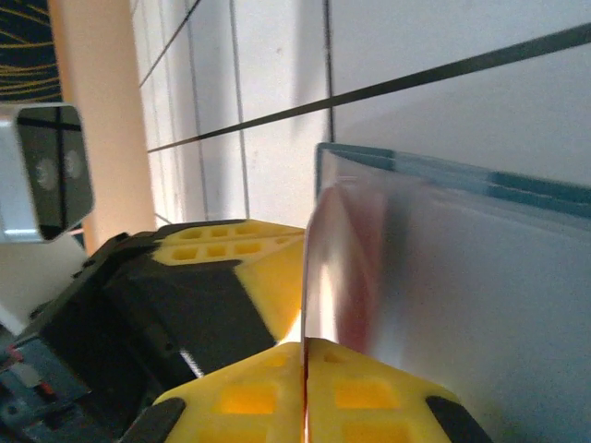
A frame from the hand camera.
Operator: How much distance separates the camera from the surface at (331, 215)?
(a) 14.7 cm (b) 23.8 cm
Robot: (a)
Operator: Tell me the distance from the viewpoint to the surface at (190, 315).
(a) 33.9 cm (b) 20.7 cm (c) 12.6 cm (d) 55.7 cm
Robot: (c)
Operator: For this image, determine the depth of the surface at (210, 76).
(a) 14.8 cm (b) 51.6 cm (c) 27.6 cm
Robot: (c)
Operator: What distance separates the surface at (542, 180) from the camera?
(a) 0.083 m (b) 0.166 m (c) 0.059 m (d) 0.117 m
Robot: (a)
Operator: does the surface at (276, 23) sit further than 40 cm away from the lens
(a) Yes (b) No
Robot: (b)
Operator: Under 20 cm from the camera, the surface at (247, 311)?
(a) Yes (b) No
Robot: (a)
